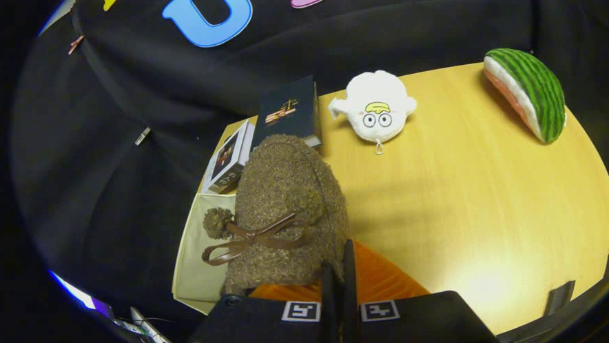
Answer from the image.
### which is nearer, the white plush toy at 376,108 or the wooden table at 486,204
Closer: the wooden table

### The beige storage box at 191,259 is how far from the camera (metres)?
Estimated at 0.366 m.

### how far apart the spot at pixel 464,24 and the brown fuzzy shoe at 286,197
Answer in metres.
Roughly 0.839 m in a straight line.

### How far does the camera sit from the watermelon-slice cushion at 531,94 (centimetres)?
23.2 cm, roughly.

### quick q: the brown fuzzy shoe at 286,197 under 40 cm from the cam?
Yes

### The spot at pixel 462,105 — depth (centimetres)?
The depth is 42.2 cm.

